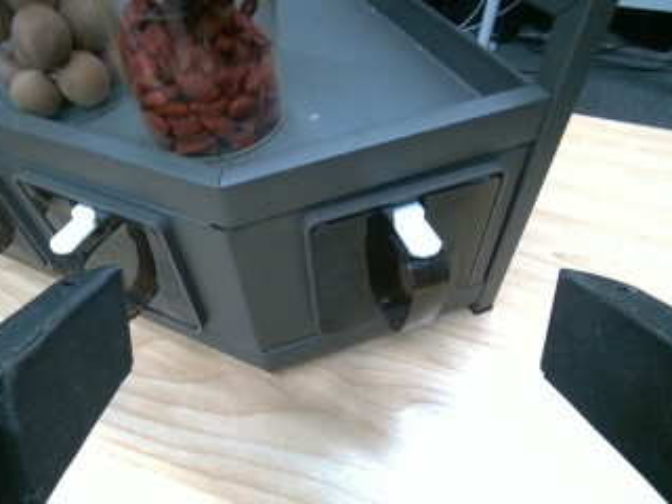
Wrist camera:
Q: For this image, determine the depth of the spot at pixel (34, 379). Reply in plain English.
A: About 6.0 cm.
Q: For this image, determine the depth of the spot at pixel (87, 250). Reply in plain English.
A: About 17.9 cm.
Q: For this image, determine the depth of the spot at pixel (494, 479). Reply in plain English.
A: About 20.8 cm.
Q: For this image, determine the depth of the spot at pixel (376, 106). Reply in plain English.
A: About 20.2 cm.
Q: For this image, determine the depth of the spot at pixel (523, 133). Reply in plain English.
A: About 17.9 cm.
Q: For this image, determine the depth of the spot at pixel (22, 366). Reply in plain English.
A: About 5.8 cm.
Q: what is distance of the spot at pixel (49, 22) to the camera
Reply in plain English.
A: About 17.0 cm.
